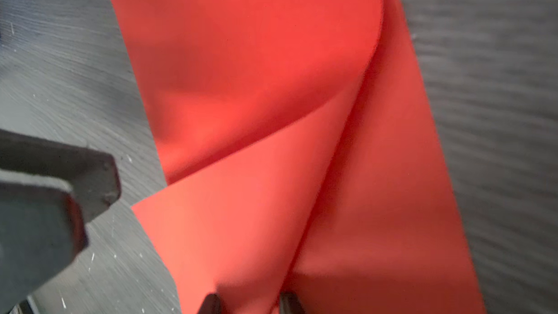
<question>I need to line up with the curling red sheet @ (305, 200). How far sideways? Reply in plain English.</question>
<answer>It's 1.4 cm to the right.</answer>
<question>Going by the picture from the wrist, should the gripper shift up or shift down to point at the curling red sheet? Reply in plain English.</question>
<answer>Shift up, then it points at the curling red sheet.</answer>
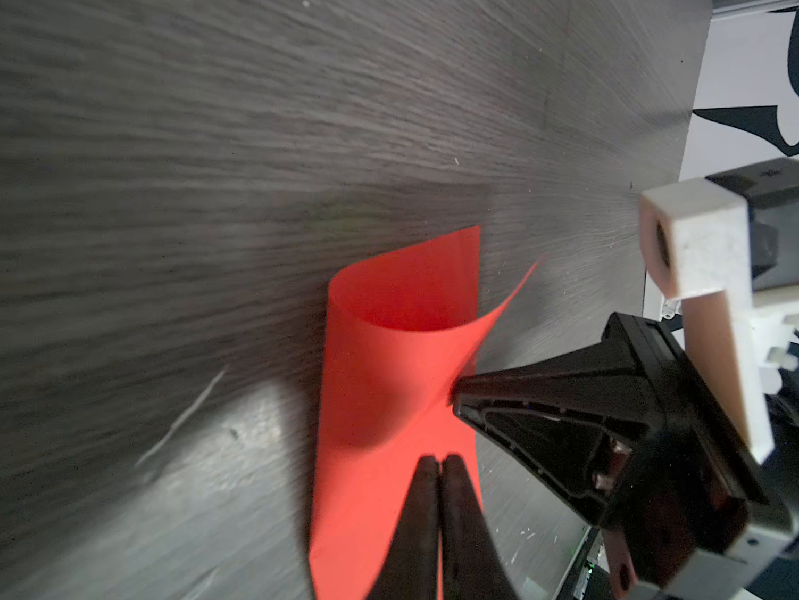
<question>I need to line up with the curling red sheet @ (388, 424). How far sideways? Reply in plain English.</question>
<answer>It's 1.6 cm to the left.</answer>
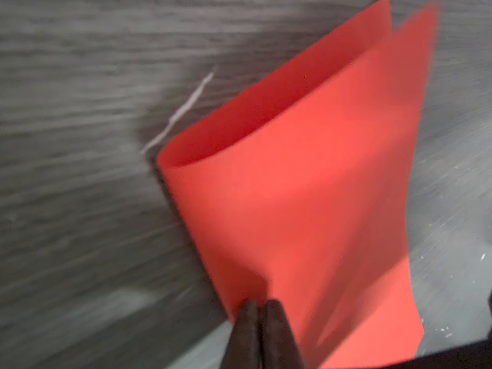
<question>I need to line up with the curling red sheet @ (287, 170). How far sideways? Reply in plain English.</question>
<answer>It's 1.0 cm to the right.</answer>
